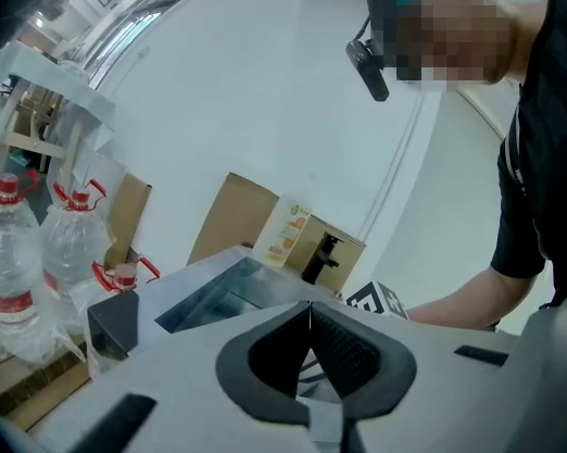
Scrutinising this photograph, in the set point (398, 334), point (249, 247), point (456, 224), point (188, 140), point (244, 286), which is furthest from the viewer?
point (456, 224)

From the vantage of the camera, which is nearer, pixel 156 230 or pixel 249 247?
pixel 249 247

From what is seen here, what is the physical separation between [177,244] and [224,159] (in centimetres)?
41.9

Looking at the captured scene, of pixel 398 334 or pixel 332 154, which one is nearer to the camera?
pixel 398 334

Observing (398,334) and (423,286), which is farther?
(423,286)

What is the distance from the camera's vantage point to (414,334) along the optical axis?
5.3 centimetres

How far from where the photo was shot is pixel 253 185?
61.3 cm

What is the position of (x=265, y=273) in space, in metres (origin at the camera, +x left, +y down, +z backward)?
(0.054, 0.136, -0.470)

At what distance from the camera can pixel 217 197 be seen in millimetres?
631

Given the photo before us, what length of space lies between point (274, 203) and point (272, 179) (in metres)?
0.101

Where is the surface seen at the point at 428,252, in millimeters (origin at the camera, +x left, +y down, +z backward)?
(-889, 171, -773)

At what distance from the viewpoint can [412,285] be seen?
78.3 cm

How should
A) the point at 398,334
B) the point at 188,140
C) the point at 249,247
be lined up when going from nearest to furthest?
the point at 398,334 → the point at 249,247 → the point at 188,140

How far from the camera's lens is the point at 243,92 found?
0.630m

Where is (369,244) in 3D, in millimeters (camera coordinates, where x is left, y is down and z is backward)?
(-338, 75, -585)

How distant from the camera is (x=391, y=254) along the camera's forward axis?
801mm

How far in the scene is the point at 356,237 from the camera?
0.609 metres

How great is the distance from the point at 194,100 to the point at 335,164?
2.468ft

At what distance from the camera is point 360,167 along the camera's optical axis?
0.601 m

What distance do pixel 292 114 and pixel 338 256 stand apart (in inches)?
24.41

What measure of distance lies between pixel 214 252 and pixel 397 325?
2.165ft

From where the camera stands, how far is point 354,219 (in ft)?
1.994

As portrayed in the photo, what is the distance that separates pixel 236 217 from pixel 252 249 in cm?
15.5
